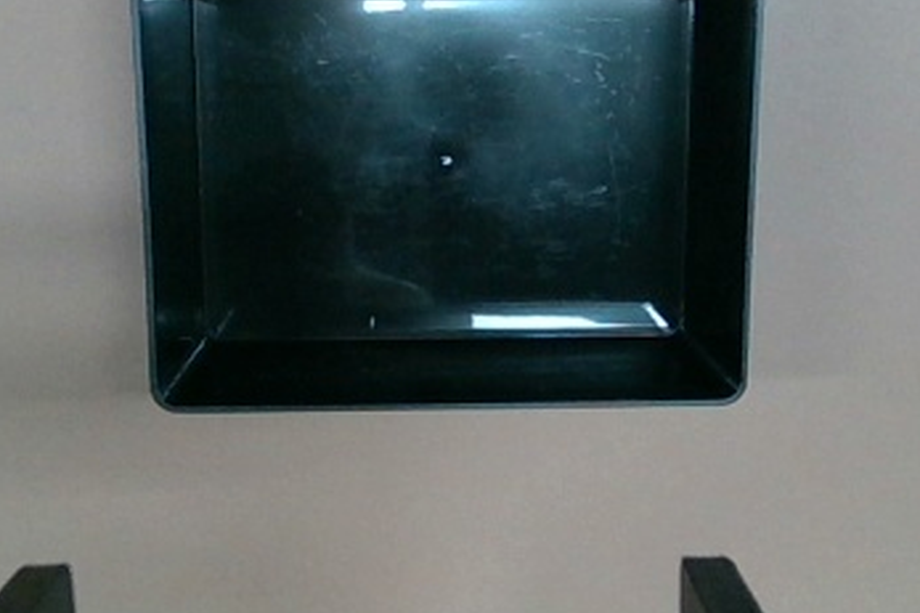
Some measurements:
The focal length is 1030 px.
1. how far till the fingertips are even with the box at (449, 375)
~16.7 in.
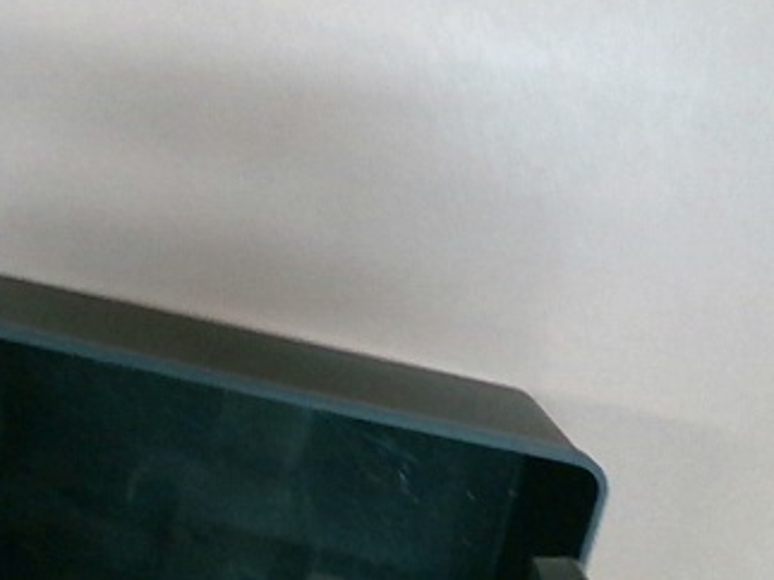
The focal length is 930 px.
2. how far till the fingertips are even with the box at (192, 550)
~11.4 in.
